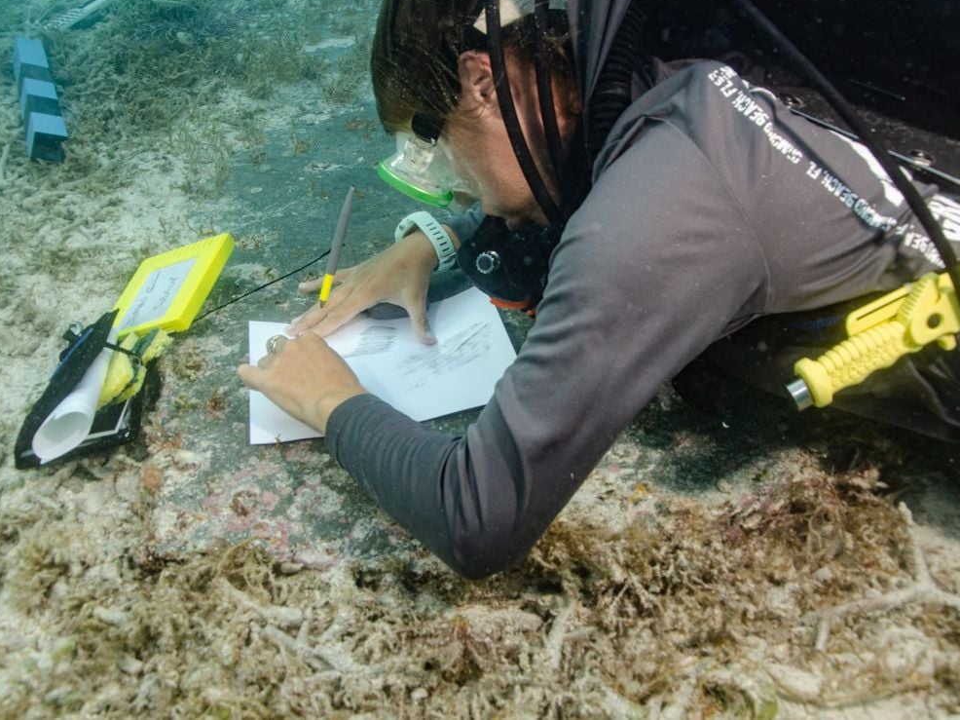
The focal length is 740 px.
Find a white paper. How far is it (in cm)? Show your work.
Pixel: (404, 363)
Edges: (249, 397), (509, 340)
Size in the image = sqrt((509 - 249)^2 + (397 - 340)^2) = 266 px
Actual size: about 25.7 cm
Distance = focal length * actual size / size in the image = 740 * 25.7 / 266 = 71.5 cm
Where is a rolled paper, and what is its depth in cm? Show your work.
Pixel: (73, 411)
Edges: (41, 463), (117, 328)
Size in the image = sqrt((117 - 41)^2 + (463 - 328)^2) = 155 px
Actual size: about 13.4 cm
Distance = focal length * actual size / size in the image = 740 * 13.4 / 155 = 64.0 cm
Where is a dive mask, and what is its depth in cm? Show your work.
Pixel: (423, 170)
Edges: (395, 152), (470, 192)
Size in the image = sqrt((470 - 395)^2 + (192 - 152)^2) = 85 px
Actual size: about 7.3 cm
Distance = focal length * actual size / size in the image = 740 * 7.3 / 85 = 63.6 cm
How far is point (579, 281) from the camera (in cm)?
42.6
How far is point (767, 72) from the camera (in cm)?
50.5
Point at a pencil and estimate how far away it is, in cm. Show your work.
Pixel: (336, 246)
Edges: (321, 305), (351, 186)
Size in the image = sqrt((351 - 321)^2 + (305 - 186)^2) = 123 px
Actual size: about 12.1 cm
Distance = focal length * actual size / size in the image = 740 * 12.1 / 123 = 72.8 cm
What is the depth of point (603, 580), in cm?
55.6
